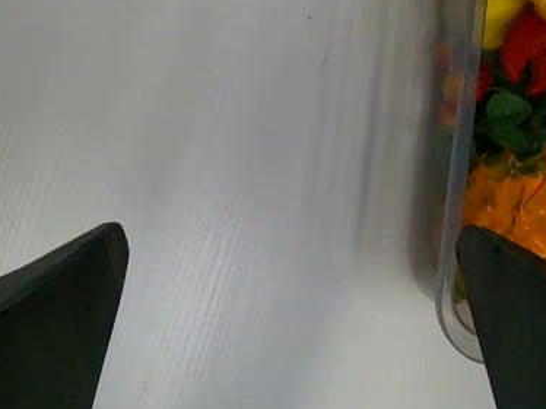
### Could you check whether the gripper is right or left of the pineapple in this image?
left

### Would the fingertips go beyond being level with the pineapple if the gripper moved 55 mm the way it points? Answer yes or no.
no

